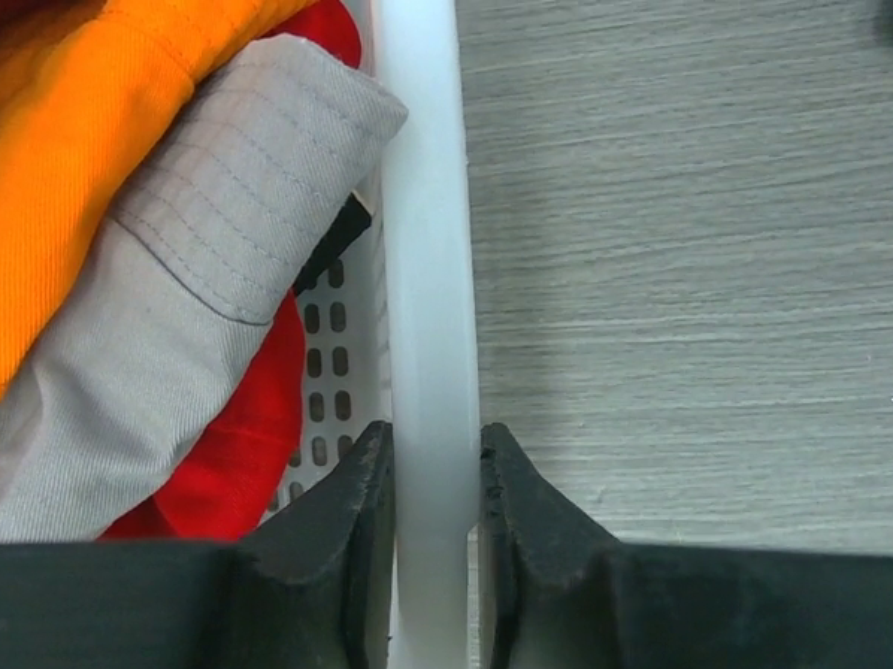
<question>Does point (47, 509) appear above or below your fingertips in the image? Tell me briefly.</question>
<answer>Point (47, 509) appears below the fingertips in the image.</answer>
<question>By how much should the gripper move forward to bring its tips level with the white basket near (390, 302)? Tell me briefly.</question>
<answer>Around 0.9 cm to go.</answer>
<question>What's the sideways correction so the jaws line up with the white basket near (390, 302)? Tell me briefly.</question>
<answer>Should be 0.7 cm to the left.</answer>
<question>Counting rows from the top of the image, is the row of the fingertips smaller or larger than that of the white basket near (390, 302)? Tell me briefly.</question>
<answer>The row number is larger for the fingertips.</answer>
